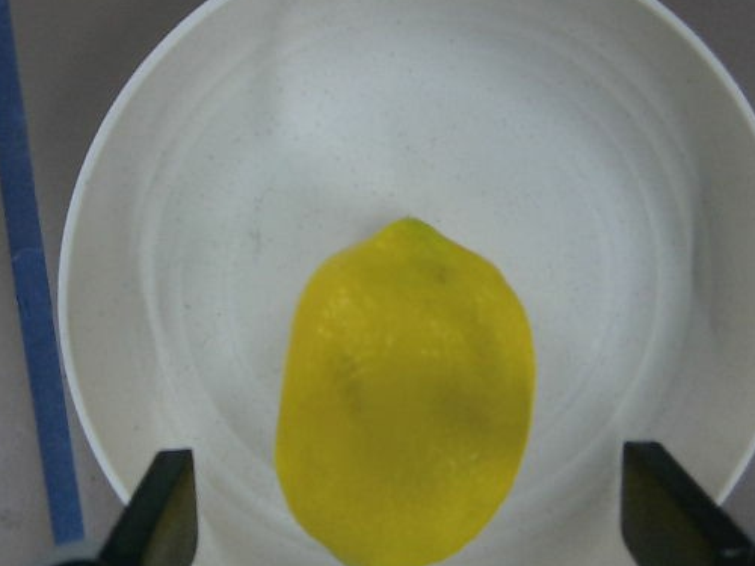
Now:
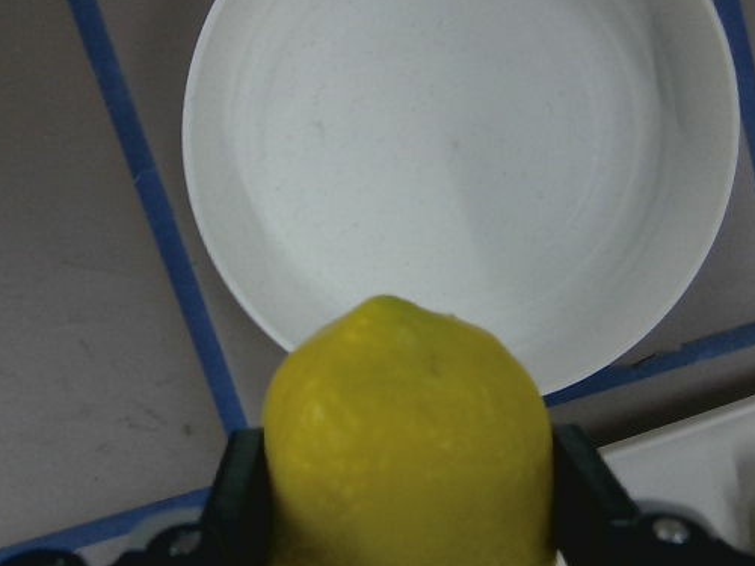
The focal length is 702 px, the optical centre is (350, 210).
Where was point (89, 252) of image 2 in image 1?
out of view
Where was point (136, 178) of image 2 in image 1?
[15, 255]
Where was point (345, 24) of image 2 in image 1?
[314, 118]
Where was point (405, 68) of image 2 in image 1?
[380, 186]
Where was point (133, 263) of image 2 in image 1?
out of view
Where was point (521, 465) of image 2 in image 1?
moved
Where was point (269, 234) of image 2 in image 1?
[165, 362]
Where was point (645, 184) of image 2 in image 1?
[656, 391]
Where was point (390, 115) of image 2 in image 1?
[350, 241]
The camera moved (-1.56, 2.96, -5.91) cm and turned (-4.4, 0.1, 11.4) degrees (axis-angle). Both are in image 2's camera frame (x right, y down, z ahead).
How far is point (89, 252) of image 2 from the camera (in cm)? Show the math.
Same point in image 1: out of view, so can't triangulate
Depth by eye ≈ 27.4 cm
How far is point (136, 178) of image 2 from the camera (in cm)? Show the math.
Same point in image 1: (15, 255)
Lens distortion: small
Corrected for the turn = (15, 255) rotated by (4.4, -0.1, -11.4) degrees = (25, 267)
Disparity in x = 25 − 136 = -111 px
Pixels from centre = 25 − 350 = -325 px
Depth = (focal length × move right − pixels from centre × move ahead) / disparity = (702 × (-1.56) − (-325) × (-5.91)) / (-111) = (-1095.12 − 1920.75) / (-111) = -3015.87 / (-111) = 27.2 cm
